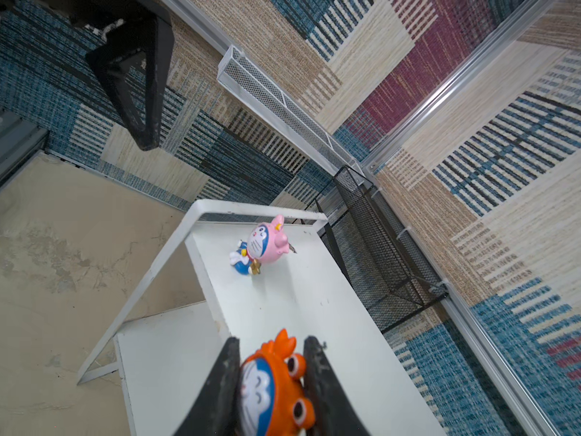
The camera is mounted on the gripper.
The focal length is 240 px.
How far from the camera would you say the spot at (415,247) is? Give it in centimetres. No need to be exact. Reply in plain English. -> In camera coordinates, the spot at (415,247) has a depth of 55 centimeters.
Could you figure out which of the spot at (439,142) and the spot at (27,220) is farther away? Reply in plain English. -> Between the spot at (439,142) and the spot at (27,220), the greater distance from the camera belongs to the spot at (439,142).
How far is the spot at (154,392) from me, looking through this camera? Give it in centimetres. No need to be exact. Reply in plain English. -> The depth of the spot at (154,392) is 25 centimeters.
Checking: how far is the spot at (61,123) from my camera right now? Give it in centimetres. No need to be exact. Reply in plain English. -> From the viewpoint of this photo, the spot at (61,123) is 52 centimeters away.
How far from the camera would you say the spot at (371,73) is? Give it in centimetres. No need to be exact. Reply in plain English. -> Along the camera's viewing axis, the spot at (371,73) is 61 centimeters out.
